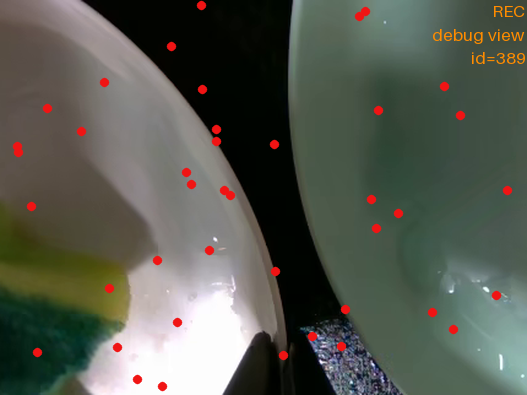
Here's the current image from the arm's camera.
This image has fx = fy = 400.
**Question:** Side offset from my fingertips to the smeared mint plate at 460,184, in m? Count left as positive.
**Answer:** -0.040

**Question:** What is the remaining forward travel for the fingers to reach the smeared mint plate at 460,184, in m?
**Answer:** 0.008

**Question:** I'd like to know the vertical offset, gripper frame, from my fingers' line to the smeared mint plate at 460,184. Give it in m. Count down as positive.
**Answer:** -0.043

